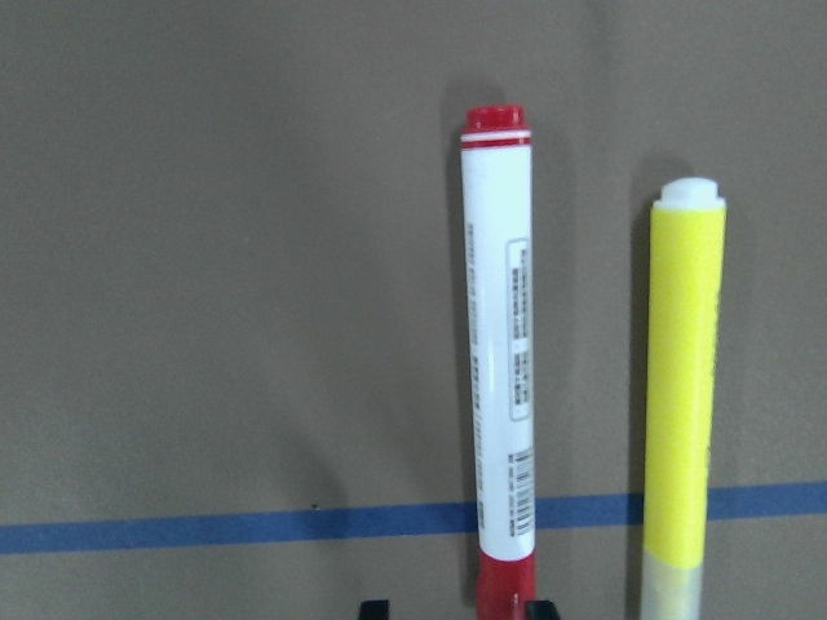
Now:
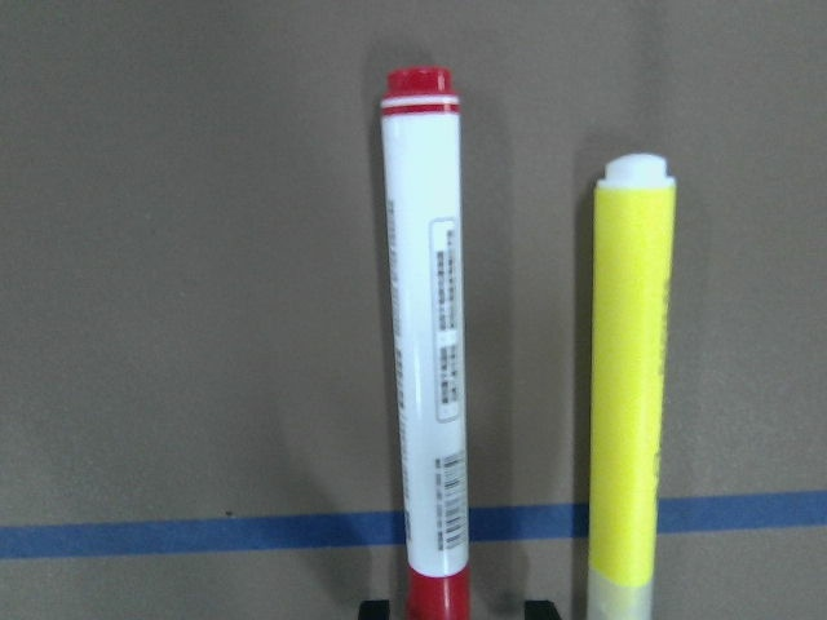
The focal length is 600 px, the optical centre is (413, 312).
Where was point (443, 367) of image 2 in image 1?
[516, 372]
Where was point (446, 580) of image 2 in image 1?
[516, 564]
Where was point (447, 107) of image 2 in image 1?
[521, 141]
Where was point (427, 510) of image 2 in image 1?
[500, 501]
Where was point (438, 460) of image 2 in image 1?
[511, 455]
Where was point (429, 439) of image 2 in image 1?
[503, 437]
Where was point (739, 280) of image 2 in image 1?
[782, 288]
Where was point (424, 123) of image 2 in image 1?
[500, 155]
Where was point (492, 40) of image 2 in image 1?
[558, 78]
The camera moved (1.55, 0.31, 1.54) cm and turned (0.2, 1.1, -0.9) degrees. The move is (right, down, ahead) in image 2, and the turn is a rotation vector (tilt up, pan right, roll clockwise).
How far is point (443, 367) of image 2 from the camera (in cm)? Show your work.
Same point in image 1: (516, 372)
Lens distortion: small
With the camera's turn undone = (516, 372) rotated by (-0.2, -1.1, 0.9) degrees = (503, 375)
Parallax in x = 503 - 443 = 60 px
Pixels from centre = 503 - 413 = 90 px
Depth = (focal length * move right - pixels from centre * move ahead) / parallax = (600 * 1.55 - 90 * 1.54) / 60 = (930 - 138.6) / 60 = 791.4 / 60 = 13.2 cm
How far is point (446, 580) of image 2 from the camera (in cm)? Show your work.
Same point in image 1: (516, 564)
Lens distortion: small
With the camera's turn undone = (516, 564) rotated by (-0.2, -1.1, 0.9) degrees = (500, 567)
Parallax in x = 500 - 446 = 54 px
Pixels from centre = 500 - 413 = 87 px
Depth = (focal length * move right - pixels from centre * move ahead) / parallax = (600 * 1.55 - 87 * 1.54) / 54 = (930 - 133.98) / 54 = 796.02 / 54 = 14.7 cm
